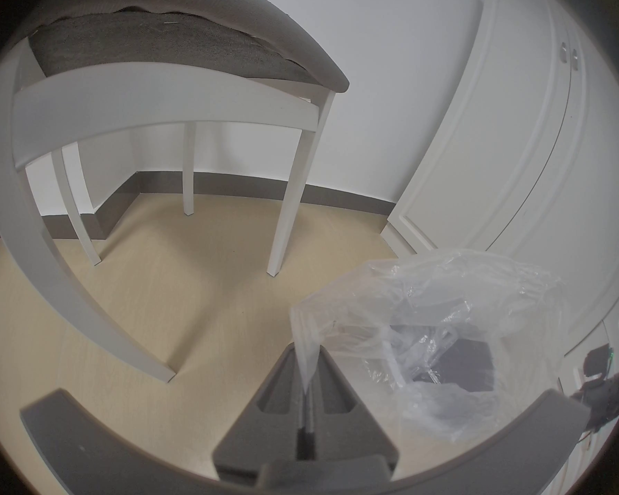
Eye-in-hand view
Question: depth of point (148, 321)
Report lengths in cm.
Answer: 26.4 centimeters

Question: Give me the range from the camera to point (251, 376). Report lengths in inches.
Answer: 10.6 inches

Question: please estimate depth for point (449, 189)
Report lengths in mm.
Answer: 511 millimeters

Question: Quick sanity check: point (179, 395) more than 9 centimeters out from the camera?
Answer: yes

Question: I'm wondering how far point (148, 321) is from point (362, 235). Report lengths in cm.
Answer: 78.2 centimeters

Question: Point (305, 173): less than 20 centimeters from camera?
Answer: no

